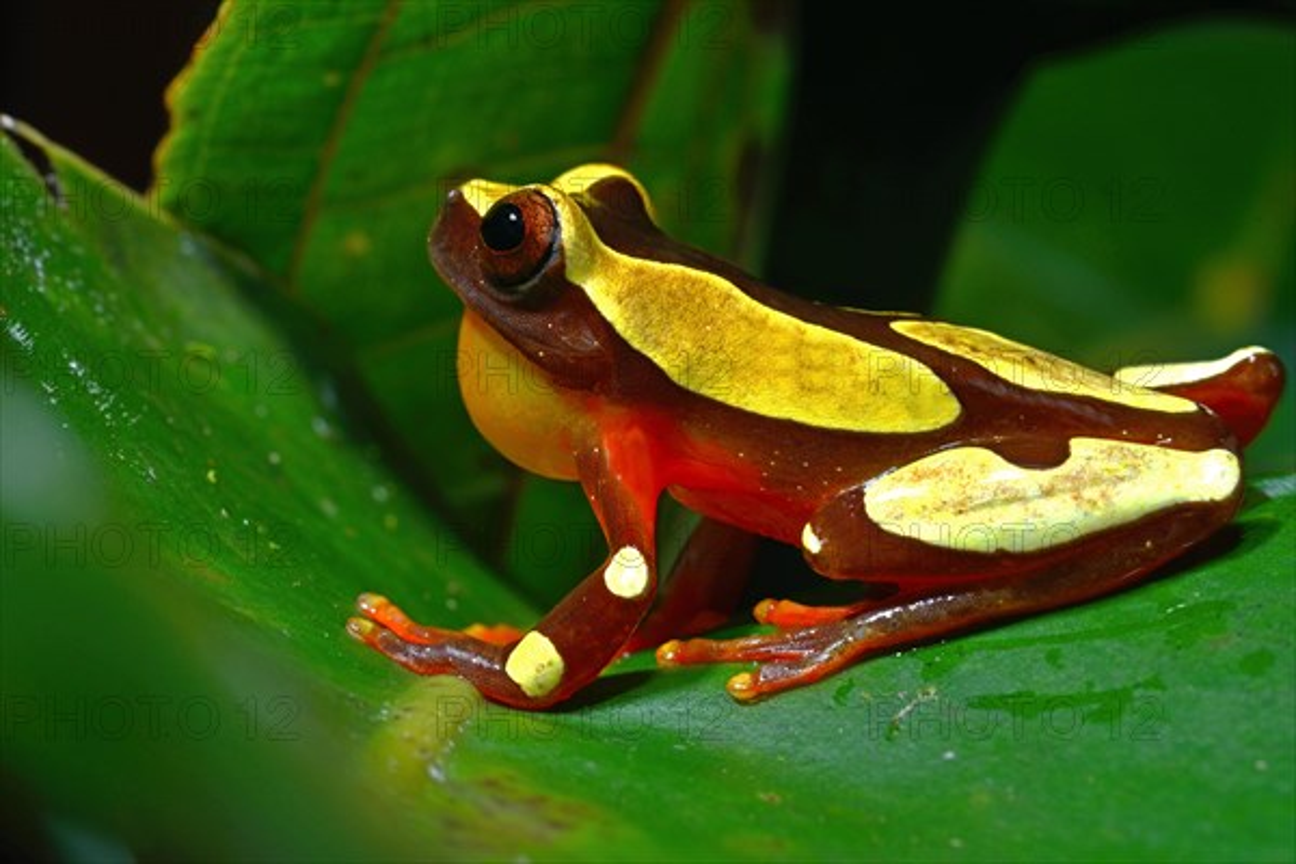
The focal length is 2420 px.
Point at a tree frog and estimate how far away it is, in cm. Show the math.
Position in the image: (795, 450)
Opposite edges: (465, 398), (1236, 508)
Size in pixels = √((1236 - 465)² + (508 - 398)²) = 779 px
Actual size ≈ 3.2 cm
Distance = focal length · actual size / size in pixels = 2420 · 3.2 / 779 = 9.9 cm
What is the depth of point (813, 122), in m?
0.13
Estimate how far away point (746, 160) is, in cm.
12.3
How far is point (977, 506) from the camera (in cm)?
9.6
